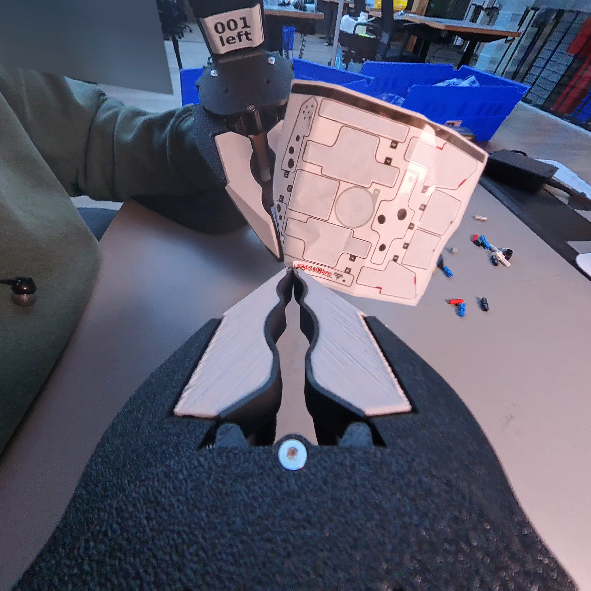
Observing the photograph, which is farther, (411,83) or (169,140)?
(411,83)

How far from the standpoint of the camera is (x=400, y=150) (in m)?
0.131

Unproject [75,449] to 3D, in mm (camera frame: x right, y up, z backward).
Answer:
(-145, -101, -163)

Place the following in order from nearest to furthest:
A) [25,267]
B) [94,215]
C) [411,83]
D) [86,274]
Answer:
1. [25,267]
2. [86,274]
3. [94,215]
4. [411,83]

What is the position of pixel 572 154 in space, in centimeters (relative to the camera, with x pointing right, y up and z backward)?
(279.3, 141.9, -249.8)

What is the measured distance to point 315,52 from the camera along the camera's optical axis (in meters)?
3.925

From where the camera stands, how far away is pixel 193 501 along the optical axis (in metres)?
0.045

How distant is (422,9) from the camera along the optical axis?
12.620 ft

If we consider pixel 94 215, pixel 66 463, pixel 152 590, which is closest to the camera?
pixel 152 590

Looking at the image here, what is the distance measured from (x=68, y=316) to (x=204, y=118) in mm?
199

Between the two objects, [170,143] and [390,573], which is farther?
[170,143]

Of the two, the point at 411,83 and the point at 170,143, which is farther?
the point at 411,83

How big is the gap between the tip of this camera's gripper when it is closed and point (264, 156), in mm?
118

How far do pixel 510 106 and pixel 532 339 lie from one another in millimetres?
592

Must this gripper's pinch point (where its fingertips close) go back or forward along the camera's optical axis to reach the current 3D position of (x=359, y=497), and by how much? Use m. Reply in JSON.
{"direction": "back", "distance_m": 0.107}

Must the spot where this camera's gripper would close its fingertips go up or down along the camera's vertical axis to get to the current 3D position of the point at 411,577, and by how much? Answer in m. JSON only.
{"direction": "down", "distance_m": 0.057}

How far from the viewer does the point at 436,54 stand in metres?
3.416

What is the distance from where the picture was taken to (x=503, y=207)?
397 millimetres

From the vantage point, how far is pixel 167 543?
0.133ft

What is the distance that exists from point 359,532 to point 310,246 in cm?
13.2

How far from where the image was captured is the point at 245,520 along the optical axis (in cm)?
4.3

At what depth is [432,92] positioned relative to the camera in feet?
1.528

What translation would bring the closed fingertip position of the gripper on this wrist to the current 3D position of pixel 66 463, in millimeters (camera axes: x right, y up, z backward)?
(-146, -122, -6)

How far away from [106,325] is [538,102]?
5.885 m

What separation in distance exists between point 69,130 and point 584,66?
222.76 inches

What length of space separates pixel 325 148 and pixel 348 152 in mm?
12

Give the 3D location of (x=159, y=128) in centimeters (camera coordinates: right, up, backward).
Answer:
(-15.5, 19.1, -28.3)
